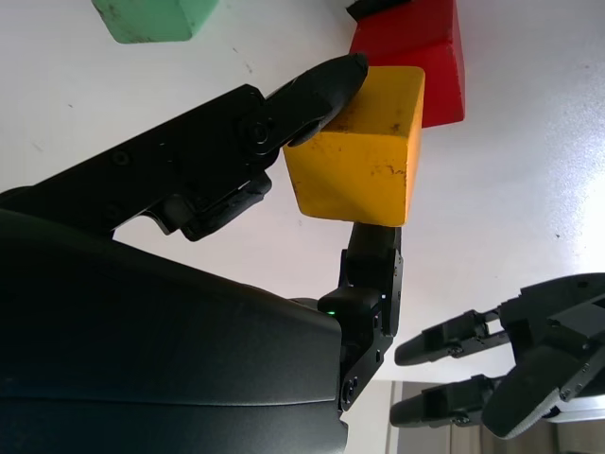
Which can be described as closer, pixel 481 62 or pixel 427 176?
pixel 481 62

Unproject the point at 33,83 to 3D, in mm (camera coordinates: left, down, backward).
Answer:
(224, -117, -298)

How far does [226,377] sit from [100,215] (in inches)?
1.55

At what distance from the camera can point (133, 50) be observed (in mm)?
250

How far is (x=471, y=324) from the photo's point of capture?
0.865 ft

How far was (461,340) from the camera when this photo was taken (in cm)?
26.6

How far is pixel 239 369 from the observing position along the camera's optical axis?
0.225ft

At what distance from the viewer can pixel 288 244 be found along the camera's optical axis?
1.392 ft

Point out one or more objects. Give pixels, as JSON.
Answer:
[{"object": "yellow block", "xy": [354, 148]}]

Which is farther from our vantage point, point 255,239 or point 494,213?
point 255,239

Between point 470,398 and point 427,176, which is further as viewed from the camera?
point 427,176

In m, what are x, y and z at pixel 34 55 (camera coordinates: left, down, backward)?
(0.205, -0.128, -0.273)

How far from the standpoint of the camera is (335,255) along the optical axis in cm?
42.1

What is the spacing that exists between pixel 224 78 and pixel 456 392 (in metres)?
0.256

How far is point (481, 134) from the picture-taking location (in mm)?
245

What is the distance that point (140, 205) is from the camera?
0.249ft

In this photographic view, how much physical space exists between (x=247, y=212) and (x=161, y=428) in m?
0.338

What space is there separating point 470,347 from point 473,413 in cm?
5.5
